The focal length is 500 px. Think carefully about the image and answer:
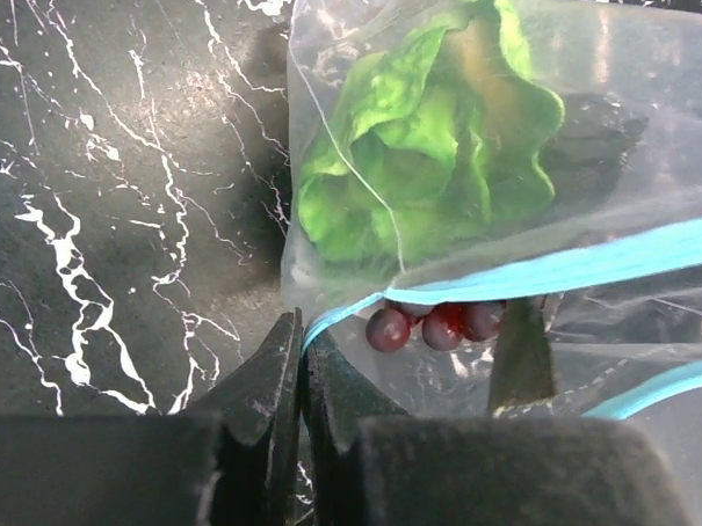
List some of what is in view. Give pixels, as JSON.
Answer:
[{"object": "teal zipper", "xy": [638, 251]}]

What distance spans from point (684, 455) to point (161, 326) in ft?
1.745

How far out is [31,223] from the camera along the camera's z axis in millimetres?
268

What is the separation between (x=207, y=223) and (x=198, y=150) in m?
0.045

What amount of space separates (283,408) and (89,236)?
0.823ft

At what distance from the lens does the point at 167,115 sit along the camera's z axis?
29.0 centimetres

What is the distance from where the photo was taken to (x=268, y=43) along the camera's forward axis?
308 millimetres

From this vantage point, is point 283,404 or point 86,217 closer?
point 283,404

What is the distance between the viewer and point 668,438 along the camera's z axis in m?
0.517

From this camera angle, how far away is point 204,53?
29.4 centimetres

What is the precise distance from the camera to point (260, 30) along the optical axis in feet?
1.003

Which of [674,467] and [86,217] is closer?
[86,217]

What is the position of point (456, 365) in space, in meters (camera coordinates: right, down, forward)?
(0.082, 0.081, 0.401)

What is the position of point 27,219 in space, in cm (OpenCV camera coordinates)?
(-18.2, -2.5, 26.7)

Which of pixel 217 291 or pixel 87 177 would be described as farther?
pixel 217 291

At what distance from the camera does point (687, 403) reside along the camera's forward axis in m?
0.521

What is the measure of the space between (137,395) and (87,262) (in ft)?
0.293

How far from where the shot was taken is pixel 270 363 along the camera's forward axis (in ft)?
0.331
